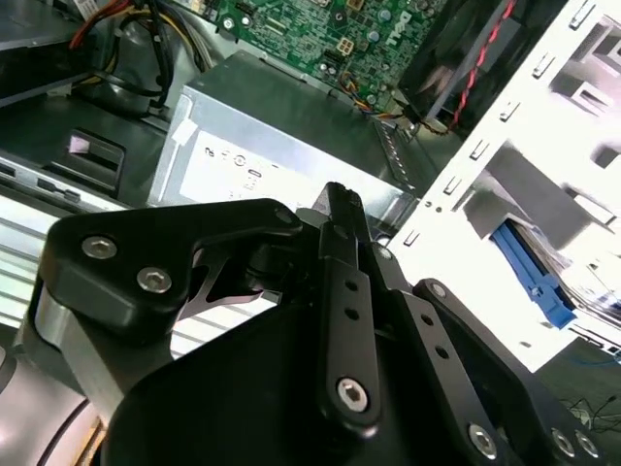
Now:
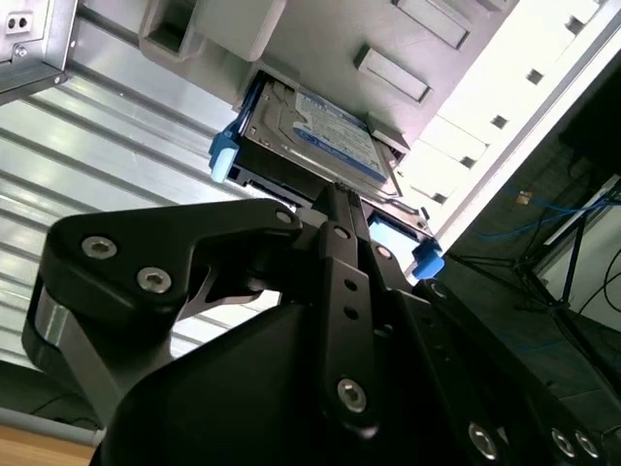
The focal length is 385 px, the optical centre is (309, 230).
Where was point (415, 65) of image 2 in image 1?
[604, 200]
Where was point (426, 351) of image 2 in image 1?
on the gripper
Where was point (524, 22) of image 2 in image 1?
out of view
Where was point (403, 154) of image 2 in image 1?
[596, 266]
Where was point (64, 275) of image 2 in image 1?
on the gripper
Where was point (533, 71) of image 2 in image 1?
out of view
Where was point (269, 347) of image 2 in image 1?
on the gripper
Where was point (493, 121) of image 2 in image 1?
out of view
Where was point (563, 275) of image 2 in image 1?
out of view
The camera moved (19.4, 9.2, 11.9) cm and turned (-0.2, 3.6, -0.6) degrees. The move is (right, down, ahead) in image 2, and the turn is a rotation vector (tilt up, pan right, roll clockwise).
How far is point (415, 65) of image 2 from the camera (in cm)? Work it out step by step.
Match in image 1: (604, 200)
Lens distortion: small
Without the rotation = (604, 200) rotated by (0.2, -3.6, 0.6) degrees = (568, 203)
Shift in x = 568 − 415 = 153 px
Pixels from centre = 568 − 309 = 259 px
Depth = (focal length × move right − pixels from centre × move ahead) ÷ shift = (385 × 19.4 − 259 × 11.9) ÷ 153 = (7469 − 3082.1) ÷ 153 = 4386.9 ÷ 153 = 28.7 cm
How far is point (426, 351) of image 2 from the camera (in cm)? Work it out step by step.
Match in image 1: it moves with the camera, so can't triangulate
Estimated depth ≈ 8.2 cm
